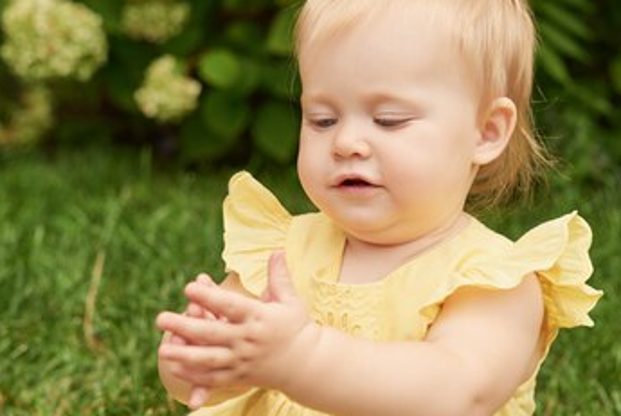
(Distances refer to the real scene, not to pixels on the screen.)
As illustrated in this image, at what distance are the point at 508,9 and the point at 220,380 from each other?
1.96ft

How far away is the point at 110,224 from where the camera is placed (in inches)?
128

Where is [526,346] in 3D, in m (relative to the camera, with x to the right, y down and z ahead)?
(0.26, 0.16, 1.74)

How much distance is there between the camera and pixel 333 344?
1.55 m

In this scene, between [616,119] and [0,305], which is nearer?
[0,305]

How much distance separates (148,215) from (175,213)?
0.25ft

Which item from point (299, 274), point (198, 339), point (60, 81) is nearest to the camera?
point (198, 339)

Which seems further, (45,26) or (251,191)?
(45,26)

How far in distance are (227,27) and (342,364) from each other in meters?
2.62

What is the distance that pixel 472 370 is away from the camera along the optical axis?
1643 millimetres

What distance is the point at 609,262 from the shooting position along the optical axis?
3.13 m

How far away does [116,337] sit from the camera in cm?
278

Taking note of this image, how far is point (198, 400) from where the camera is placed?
157 cm

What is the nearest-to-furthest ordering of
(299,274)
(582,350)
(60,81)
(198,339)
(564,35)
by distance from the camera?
1. (198,339)
2. (299,274)
3. (582,350)
4. (564,35)
5. (60,81)

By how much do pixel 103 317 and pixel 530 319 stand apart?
4.27ft

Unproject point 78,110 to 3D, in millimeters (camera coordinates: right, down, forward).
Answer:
(-724, -304, 4595)

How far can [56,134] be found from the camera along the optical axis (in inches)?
176

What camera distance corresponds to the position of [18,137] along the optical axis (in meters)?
4.17

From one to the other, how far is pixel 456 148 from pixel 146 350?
1144 mm

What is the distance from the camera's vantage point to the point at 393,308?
1.76m

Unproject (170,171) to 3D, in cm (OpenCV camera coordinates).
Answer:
(-39, -10, 410)

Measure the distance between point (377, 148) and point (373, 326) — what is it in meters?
0.22

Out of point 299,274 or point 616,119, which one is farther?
point 616,119
